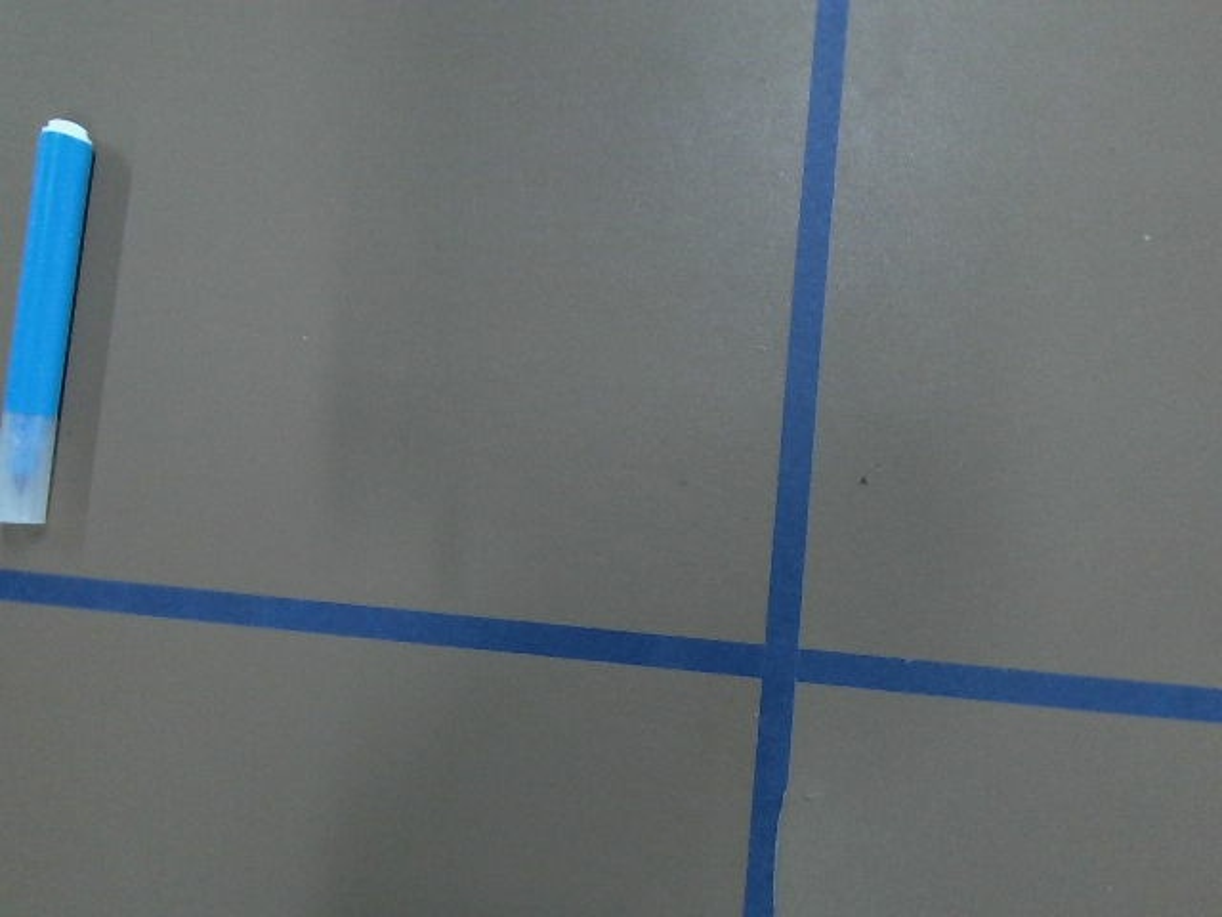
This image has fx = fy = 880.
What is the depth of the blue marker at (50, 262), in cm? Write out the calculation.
Actual span ≈ 13.3 cm
Opposite edges: (16, 521), (69, 122)
Apparent span = sqrt((69 - 16)^2 + (521 - 122)^2) = 403 px
Distance from the camera = focal length * actual span / apparent span = 880 * 13.3 / 403 = 29.0 cm
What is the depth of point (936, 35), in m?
0.285
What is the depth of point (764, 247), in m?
0.282
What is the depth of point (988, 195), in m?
0.278
